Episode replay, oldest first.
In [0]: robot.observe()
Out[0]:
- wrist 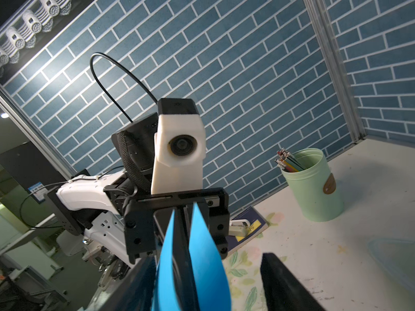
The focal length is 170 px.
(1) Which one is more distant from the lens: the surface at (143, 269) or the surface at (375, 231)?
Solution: the surface at (375, 231)
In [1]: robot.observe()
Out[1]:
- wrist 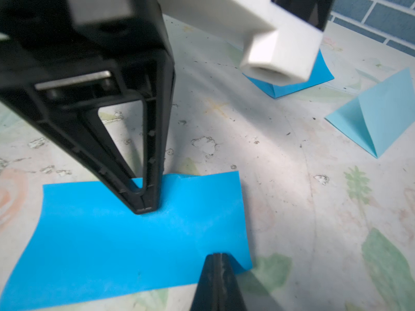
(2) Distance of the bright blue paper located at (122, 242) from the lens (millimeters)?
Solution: 101 millimetres
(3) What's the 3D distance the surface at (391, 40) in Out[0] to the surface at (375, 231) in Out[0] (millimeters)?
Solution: 441 millimetres
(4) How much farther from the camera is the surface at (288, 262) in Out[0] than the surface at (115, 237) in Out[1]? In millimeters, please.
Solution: 325 millimetres
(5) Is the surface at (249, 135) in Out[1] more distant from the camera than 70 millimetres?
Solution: yes
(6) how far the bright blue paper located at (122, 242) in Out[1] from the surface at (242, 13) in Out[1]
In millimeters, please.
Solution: 124 millimetres
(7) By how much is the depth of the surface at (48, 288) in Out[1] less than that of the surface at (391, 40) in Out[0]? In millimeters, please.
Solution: 367 millimetres
